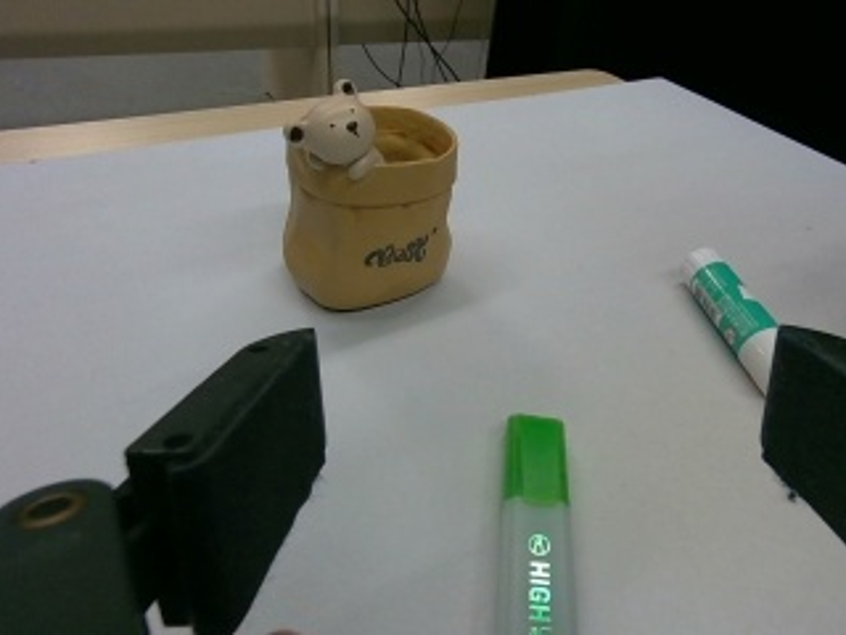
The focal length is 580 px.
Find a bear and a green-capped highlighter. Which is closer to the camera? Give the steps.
Bear: at (329, 133), depth ~ 22.0 cm
Green-capped highlighter: at (535, 612), depth ~ 17.3 cm
Comparison: 17.3 < 22.0
Closer to the camera: green-capped highlighter
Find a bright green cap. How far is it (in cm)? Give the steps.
Location: (535, 482)
Edges: (508, 460), (564, 460)
Size in pixels = 564 - 508 = 56 px
Physical size ~ 2.1 cm
Depth = focal length * physical size / size in pixels = 580 * 2.1 / 56 = 21.8 cm
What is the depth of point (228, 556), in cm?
6.7
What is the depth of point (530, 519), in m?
0.20
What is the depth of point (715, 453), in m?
0.25
